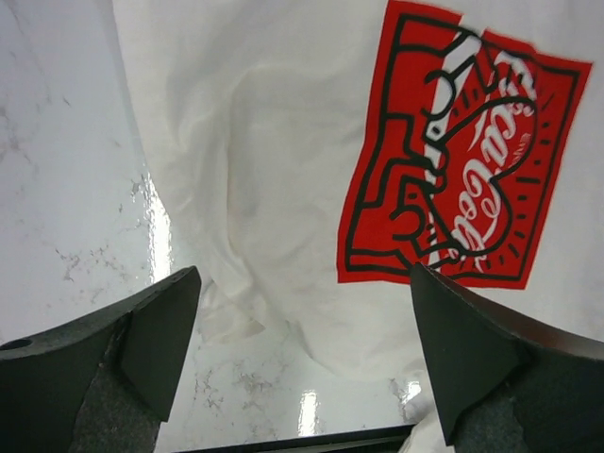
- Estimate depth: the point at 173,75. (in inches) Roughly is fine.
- Approximately 12 inches.
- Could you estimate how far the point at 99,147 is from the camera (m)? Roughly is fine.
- Around 0.30 meters.
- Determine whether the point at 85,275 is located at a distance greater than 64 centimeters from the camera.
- no
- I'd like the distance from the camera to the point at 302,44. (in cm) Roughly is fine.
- Its depth is about 32 centimeters.
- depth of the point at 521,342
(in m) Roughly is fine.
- Approximately 0.07 meters.
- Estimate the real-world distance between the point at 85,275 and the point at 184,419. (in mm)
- 179 millimeters or so.
